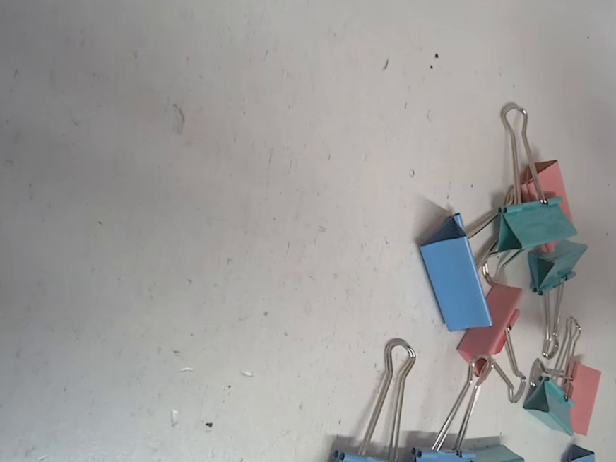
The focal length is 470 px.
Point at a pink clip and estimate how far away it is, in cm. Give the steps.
Pixel: (483, 342)
Edges: (473, 361), (514, 287)
Size in the image = √((514 − 473)² + (361 − 287)²) = 85 px
True size ≈ 5.4 cm
Depth = focal length × true size ÷ size in the image = 470 × 5.4 ÷ 85 = 29.9 cm
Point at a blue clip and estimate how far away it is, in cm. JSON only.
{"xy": [450, 263], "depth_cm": 24.3}
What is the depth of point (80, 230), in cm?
14.1
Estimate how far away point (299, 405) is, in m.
0.20
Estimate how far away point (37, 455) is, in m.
0.14
